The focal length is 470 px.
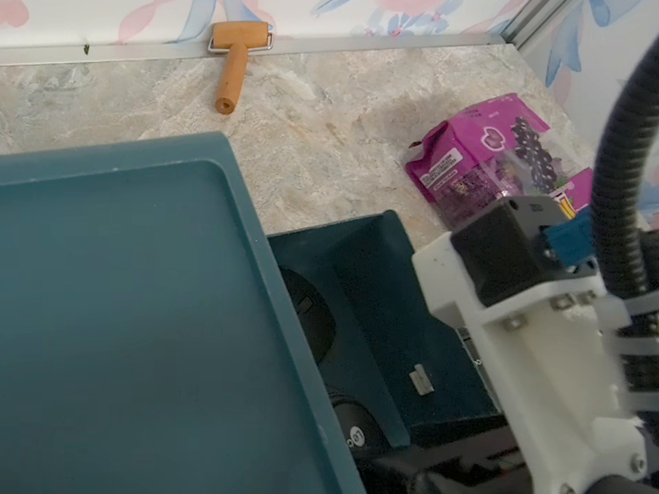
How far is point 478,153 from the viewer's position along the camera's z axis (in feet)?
1.620

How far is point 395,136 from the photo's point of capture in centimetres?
55.6

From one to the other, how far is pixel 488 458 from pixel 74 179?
164mm

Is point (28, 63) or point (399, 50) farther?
point (399, 50)

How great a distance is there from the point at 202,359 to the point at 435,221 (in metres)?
0.427

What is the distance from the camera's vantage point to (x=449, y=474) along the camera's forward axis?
0.184 m

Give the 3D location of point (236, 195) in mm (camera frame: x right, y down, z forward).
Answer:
(-29, -15, 143)

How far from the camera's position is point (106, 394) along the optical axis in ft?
0.343

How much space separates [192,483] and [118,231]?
6.3 cm

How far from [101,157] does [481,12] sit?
0.726 metres

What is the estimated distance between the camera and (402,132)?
22.23 inches

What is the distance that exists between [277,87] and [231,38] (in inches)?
2.75

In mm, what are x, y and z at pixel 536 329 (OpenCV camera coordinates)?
(65, 26, 188)

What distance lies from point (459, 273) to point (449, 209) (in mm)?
340

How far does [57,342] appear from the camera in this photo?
10.3 centimetres

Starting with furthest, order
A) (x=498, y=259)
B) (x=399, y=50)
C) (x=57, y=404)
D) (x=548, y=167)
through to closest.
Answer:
(x=399, y=50), (x=548, y=167), (x=498, y=259), (x=57, y=404)

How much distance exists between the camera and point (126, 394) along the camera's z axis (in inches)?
4.21

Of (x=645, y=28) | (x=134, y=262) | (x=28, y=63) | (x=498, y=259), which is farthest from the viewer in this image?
(x=645, y=28)

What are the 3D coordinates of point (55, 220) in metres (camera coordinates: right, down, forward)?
(-0.074, -0.007, 0.113)

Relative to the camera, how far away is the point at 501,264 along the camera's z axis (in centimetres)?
18.5

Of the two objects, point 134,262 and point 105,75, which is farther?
point 105,75

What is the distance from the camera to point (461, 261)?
7.62 inches
